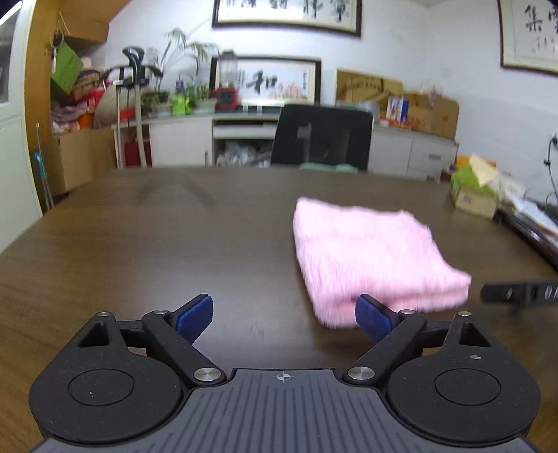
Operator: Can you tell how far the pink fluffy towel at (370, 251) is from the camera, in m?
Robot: 0.220
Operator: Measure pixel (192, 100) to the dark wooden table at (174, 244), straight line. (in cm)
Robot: 142.9
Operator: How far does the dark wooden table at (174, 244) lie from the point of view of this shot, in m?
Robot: 0.268
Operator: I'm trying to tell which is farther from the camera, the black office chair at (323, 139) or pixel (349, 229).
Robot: black office chair at (323, 139)
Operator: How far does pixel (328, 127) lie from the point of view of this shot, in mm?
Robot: 1022
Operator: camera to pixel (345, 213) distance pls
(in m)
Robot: 0.293
